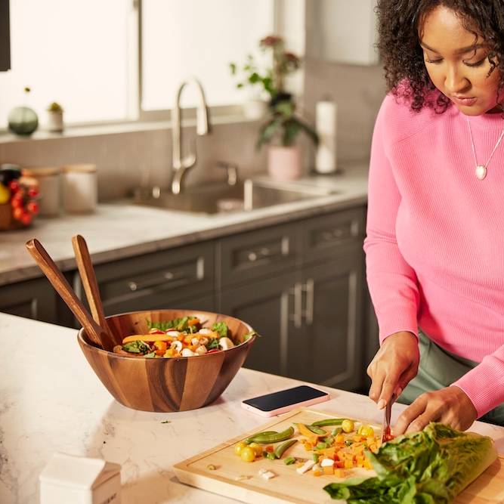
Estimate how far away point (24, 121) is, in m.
3.047
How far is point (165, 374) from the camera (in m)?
1.428
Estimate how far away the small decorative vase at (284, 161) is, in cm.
402.0
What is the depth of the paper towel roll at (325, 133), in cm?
413.7
